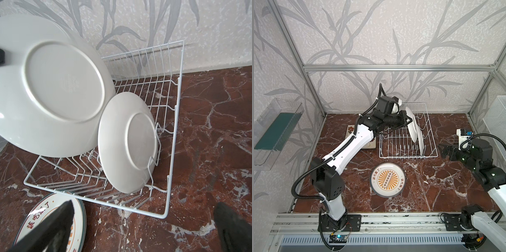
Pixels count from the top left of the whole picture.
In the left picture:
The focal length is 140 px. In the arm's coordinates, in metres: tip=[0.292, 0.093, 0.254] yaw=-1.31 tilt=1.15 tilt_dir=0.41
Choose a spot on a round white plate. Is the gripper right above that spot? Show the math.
Round white plate: at (39, 87)
Where the gripper would land: (179, 231)
Gap right in the picture ≈ -0.127 m
Gap up in the picture ≈ 0.135 m
Picture right, in the arm's axes = (cos(yaw), sin(yaw)) = (cos(-1.31), sin(-1.31)) = (0.258, -0.966)
Picture up, in the arm's axes = (-sin(yaw), cos(yaw)) = (0.966, 0.258)
Move = gap right * picture right + gap up * picture up = -0.127 * (0.258, -0.966) + 0.135 * (0.966, 0.258) = (0.098, 0.158) m
Goal = tip + move = (0.292, 0.093) + (0.098, 0.158) = (0.390, 0.251) m
Length of the move = sqrt(0.098^2 + 0.158^2) = 0.186 m
Lined up (within 0.02 m)? 0.186 >= 0.02, so no
